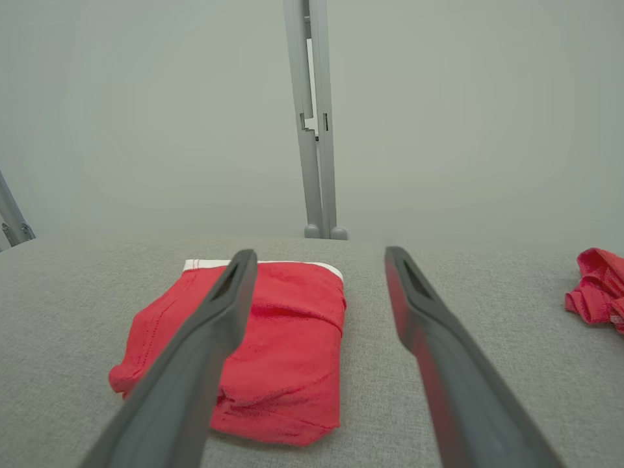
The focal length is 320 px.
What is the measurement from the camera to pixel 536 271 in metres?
0.351

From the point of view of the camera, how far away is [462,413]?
5.8cm

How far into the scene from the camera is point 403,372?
0.243 meters

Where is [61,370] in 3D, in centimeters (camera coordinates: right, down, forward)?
(-21.8, 12.0, 27.2)

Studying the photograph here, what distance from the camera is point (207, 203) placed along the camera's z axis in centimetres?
85.8

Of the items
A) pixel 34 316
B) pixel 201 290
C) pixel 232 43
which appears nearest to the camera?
pixel 201 290

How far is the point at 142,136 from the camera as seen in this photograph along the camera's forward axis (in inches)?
32.04

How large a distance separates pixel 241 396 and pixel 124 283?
270 millimetres

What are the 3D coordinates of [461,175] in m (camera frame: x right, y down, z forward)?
(0.306, -0.119, 0.652)

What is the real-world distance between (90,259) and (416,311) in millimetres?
520

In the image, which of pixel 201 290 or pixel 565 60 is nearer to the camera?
pixel 201 290

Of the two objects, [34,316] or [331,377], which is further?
[34,316]

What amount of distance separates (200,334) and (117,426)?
24 mm

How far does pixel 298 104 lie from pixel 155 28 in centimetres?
35.4

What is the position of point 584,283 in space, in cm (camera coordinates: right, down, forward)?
(25.1, 4.6, 29.1)

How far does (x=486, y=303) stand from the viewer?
30.6 centimetres

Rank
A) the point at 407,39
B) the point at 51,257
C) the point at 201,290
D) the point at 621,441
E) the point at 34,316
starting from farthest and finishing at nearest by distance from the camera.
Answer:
the point at 407,39 → the point at 51,257 → the point at 34,316 → the point at 201,290 → the point at 621,441

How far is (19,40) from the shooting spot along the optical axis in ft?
2.532

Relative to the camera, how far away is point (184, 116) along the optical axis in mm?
758

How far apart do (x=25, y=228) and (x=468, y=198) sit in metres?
1.390

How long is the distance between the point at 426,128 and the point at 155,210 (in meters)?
0.744

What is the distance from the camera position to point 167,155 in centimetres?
81.9

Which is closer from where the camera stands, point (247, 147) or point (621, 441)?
point (621, 441)
